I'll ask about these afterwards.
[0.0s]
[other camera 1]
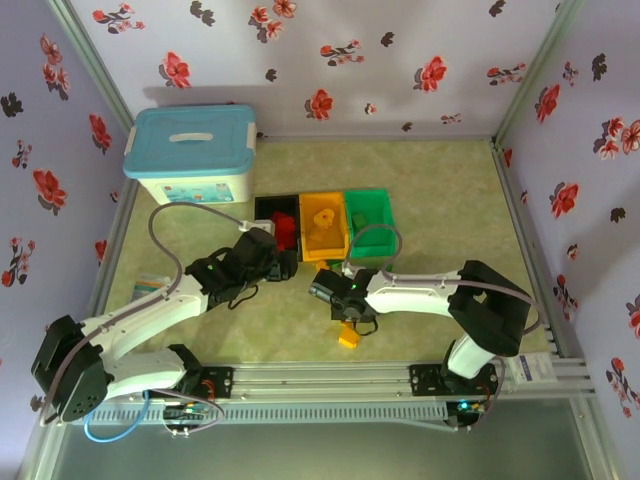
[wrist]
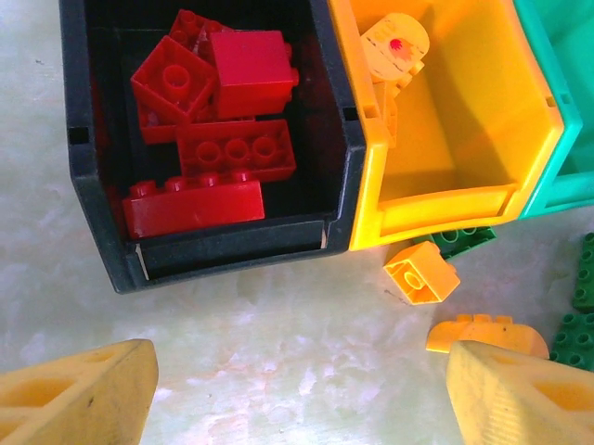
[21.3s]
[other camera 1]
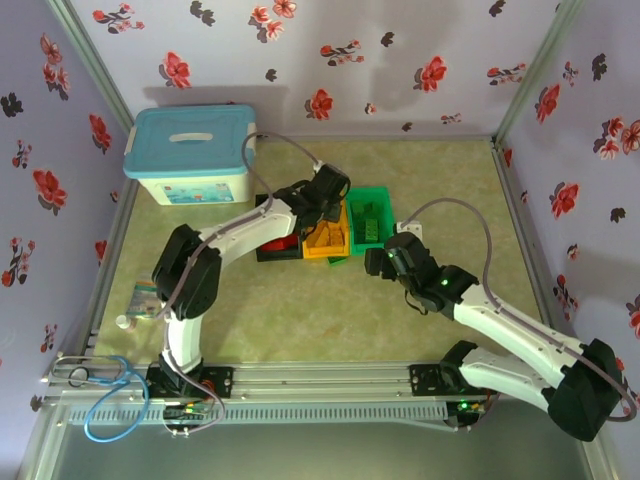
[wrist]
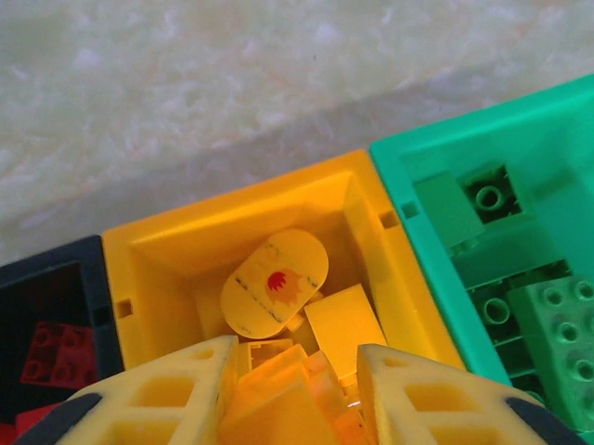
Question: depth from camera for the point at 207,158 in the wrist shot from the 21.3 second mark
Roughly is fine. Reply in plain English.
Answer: 249 mm.

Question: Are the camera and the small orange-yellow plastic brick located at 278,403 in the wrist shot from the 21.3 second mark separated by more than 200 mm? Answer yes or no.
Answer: No.

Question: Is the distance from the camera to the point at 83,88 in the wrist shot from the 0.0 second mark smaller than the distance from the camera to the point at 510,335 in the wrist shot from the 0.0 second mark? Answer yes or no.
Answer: Yes.

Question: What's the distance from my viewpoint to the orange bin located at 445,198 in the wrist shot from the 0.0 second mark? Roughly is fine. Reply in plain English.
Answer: It's roughly 208 mm from the lens.

